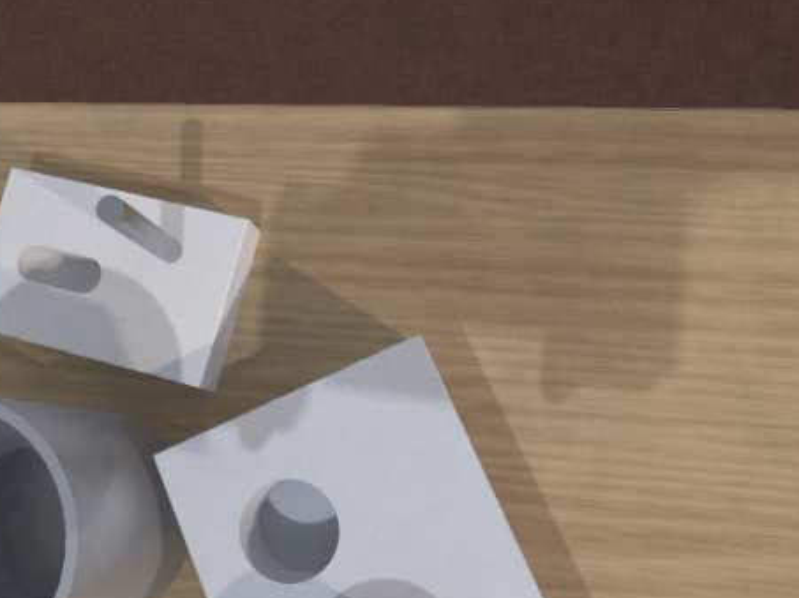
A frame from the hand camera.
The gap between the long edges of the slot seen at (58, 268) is 1.2 cm.
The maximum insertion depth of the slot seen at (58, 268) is 1.3 cm.
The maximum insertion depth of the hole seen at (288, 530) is 2.1 cm.
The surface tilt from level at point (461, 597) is 0°.
